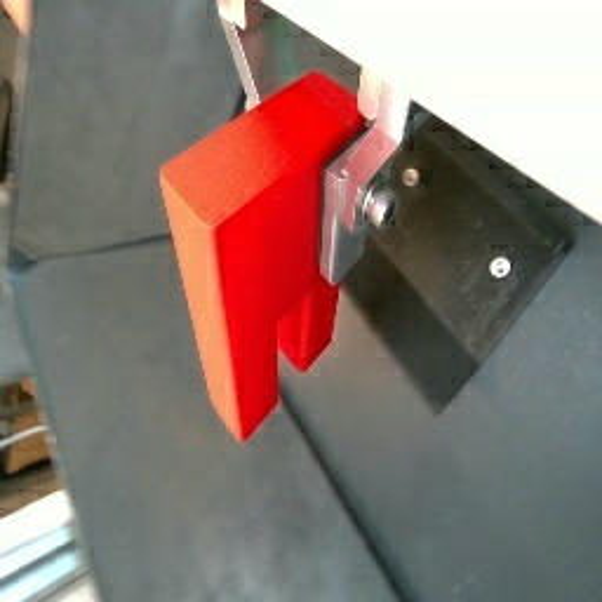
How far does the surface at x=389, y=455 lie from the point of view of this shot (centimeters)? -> 30
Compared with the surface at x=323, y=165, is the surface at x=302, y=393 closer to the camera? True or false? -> false
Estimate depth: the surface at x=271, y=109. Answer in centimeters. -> 12
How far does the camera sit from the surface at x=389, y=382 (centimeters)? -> 29
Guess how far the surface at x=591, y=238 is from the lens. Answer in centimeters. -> 21
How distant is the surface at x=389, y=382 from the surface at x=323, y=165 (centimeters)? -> 21
